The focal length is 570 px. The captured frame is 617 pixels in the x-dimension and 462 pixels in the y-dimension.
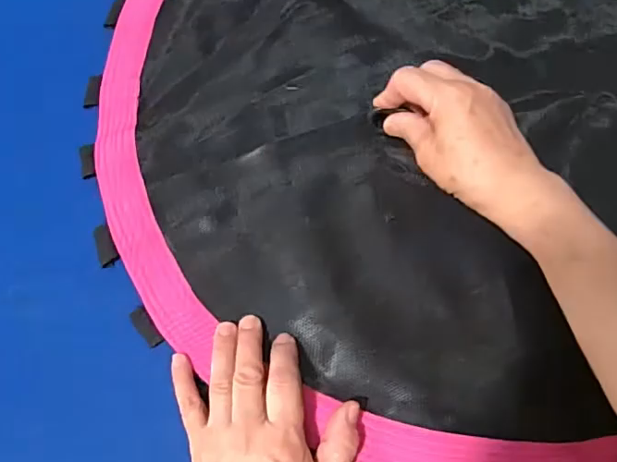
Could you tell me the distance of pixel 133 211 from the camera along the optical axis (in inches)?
17.65

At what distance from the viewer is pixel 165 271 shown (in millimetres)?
429

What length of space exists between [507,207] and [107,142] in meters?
0.331

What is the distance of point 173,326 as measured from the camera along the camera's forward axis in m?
0.410

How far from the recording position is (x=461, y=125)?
1.244 ft

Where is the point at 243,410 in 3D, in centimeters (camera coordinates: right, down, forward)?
(-4.4, 11.6, 35.9)

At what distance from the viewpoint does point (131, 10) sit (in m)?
0.508

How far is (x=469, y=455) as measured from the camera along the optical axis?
35.7cm

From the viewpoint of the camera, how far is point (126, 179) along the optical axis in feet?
1.507

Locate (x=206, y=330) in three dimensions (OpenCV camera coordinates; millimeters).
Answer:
(-76, 72, 412)

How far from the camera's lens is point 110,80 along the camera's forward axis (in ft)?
1.610

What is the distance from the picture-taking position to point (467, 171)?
14.92 inches

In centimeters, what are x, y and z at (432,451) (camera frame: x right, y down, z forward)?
(8.3, 15.0, 36.3)
